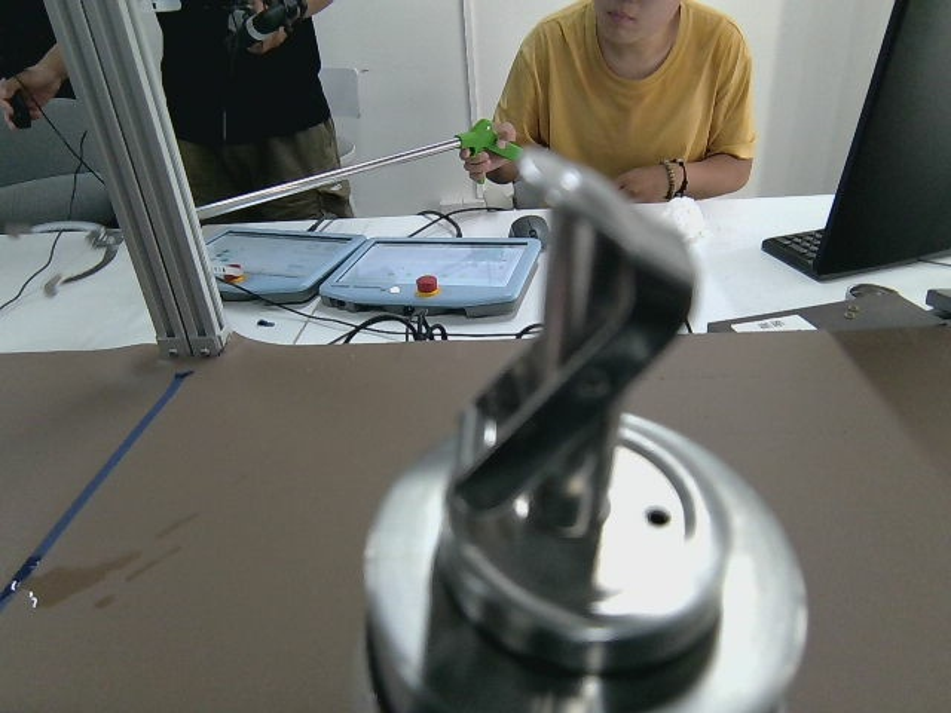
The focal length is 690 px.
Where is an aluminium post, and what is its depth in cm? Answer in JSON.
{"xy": [140, 177], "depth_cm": 59.1}
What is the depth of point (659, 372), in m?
0.609
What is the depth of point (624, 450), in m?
0.185
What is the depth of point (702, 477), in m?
0.176
